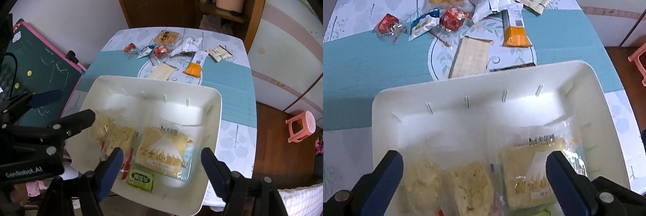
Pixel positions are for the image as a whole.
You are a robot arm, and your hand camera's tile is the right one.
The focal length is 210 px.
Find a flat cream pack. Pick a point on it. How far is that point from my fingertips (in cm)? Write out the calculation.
Where the fingertips would meet: at (471, 153), depth ~ 13.1 cm
Flat cream pack: at (472, 56), depth ~ 37.2 cm
Forward = object depth - fingertip depth = 37.2 - 13.1 = 24.1 cm
Right of the fingertips ~ 0.1 cm
Down from the fingertips ~ -11.0 cm
Distance = sqrt(forward**2 + right**2 + down**2) = sqrt(24.1**2 + 0.1**2 + (-11.0)**2) = 26.5 cm
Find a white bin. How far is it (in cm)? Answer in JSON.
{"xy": [593, 85], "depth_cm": 27.5}
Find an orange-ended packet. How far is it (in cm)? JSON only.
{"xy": [516, 31], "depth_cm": 39.1}
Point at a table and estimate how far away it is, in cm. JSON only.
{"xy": [348, 78], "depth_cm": 37.3}
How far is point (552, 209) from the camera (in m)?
0.262
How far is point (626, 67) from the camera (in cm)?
119.0
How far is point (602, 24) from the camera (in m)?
1.022
